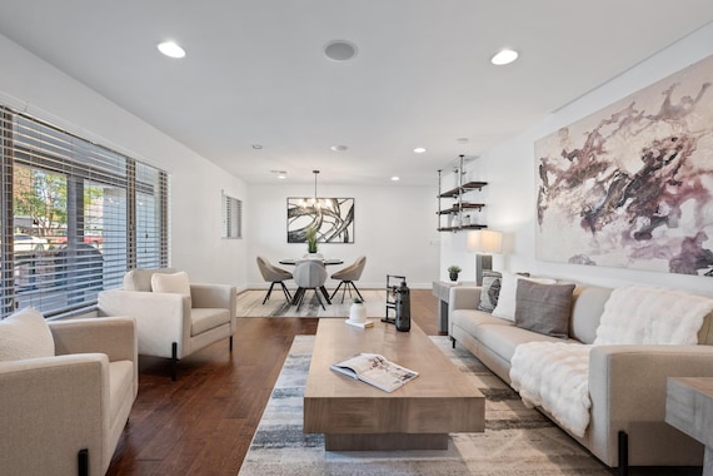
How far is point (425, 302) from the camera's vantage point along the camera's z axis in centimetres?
592

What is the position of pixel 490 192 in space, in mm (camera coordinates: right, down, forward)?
(1776, -602, 4466)

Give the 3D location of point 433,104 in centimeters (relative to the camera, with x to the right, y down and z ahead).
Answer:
(67, -117, 296)

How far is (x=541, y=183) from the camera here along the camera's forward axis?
338 cm

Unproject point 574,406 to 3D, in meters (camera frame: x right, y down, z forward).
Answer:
(1.03, 0.80, 1.60)

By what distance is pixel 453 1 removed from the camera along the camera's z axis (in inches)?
67.3

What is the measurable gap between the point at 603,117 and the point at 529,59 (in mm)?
883

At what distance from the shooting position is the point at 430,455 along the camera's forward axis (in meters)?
1.71

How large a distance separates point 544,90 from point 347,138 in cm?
201

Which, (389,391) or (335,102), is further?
(335,102)

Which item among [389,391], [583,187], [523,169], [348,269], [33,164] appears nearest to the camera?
[389,391]

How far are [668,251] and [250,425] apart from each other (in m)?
2.80

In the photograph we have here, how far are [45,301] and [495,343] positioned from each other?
10.7ft

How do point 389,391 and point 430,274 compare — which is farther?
point 430,274

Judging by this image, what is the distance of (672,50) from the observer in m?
2.14

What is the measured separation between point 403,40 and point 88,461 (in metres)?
2.58

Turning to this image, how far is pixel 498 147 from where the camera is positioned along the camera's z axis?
4.29 m

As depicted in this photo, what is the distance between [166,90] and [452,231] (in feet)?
14.1

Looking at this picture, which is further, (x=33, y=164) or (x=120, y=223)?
(x=120, y=223)

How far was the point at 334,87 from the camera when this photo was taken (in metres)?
2.60

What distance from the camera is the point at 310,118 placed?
3.25m

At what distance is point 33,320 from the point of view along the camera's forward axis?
1516mm

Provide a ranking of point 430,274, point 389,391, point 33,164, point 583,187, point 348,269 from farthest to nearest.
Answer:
point 430,274
point 348,269
point 583,187
point 33,164
point 389,391
